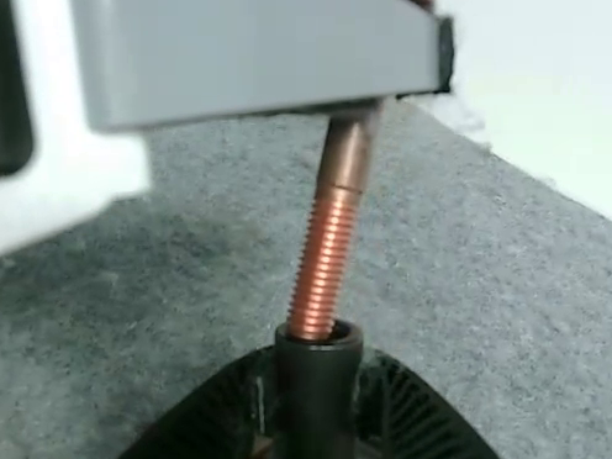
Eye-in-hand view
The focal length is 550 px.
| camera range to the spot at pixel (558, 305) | 0.332 m |
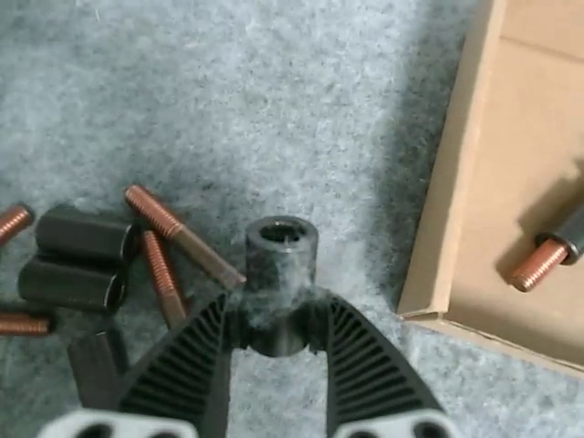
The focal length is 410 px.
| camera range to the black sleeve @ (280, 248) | 0.107 m |
